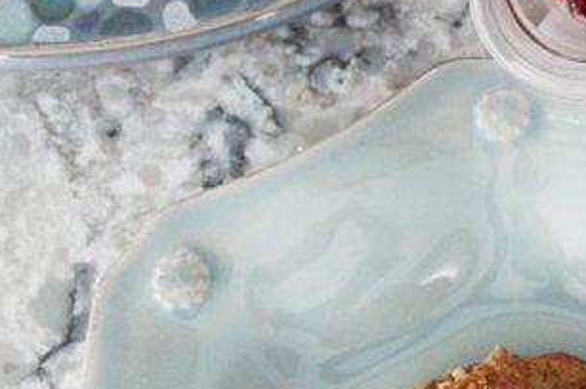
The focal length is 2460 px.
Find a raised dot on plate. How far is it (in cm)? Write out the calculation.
Pixel: (182, 281)
Edge pixels: (178, 313), (186, 246)
Size in the image = √((186 − 178)² + (313 − 246)²) = 67 px
Actual size ≈ 1.2 cm
Depth = focal length × actual size / size in the image = 2460 × 1.2 / 67 = 44.1 cm
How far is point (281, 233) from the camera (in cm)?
44.0
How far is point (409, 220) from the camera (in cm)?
44.2
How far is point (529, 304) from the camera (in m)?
0.449
